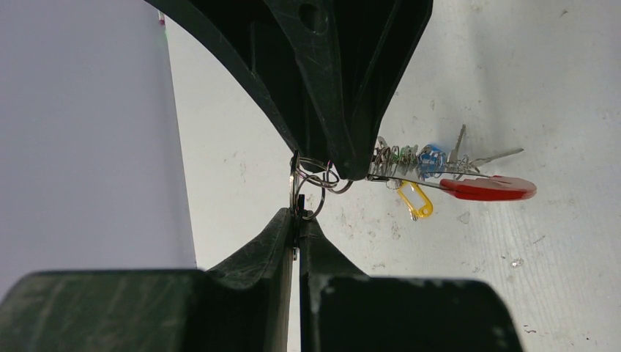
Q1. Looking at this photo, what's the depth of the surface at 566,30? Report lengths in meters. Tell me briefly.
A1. In camera coordinates, the surface at 566,30 has a depth of 0.261 m.

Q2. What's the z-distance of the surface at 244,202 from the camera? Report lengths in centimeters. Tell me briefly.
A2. The surface at 244,202 has a depth from the camera of 56.4 cm.

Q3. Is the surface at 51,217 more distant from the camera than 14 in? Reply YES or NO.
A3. YES.

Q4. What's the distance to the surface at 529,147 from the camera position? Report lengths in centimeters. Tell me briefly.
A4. Seen from the camera, the surface at 529,147 lies at a depth of 28.1 cm.

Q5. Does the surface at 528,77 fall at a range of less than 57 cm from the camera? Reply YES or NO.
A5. YES.

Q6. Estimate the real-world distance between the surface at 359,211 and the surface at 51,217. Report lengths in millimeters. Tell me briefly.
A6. The straight-line distance between the surface at 359,211 and the surface at 51,217 is 528 mm.

